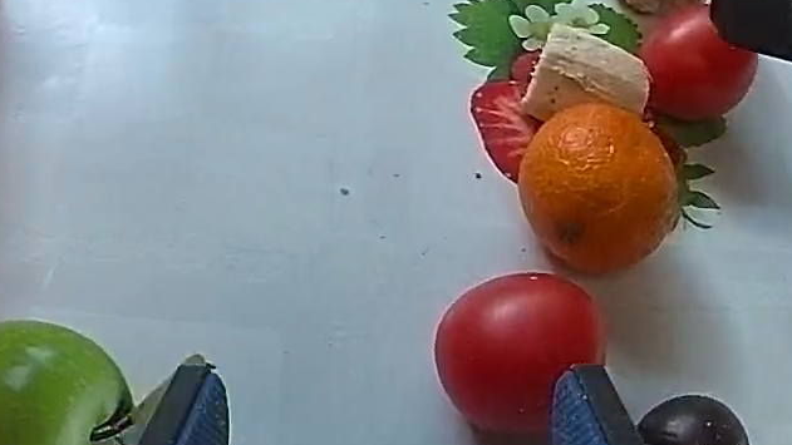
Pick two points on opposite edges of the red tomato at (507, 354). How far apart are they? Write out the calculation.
Real span ≈ 3.2 cm
Endpoints: (460, 411), (569, 281)
Apparent span = √((569 - 460)² + (411 - 281)²) = 170 px
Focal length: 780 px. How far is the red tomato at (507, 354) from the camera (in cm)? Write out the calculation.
Depth = focal length · real span / apparent span = 780 · 3.2 / 170 = 14.7 cm
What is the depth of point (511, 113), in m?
0.20
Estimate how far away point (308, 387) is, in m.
0.15
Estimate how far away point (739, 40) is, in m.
0.16
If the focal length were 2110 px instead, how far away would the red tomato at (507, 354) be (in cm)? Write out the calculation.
Depth = focal length · real span / apparent span = 2110 · 3.2 / 170 = 39.7 cm
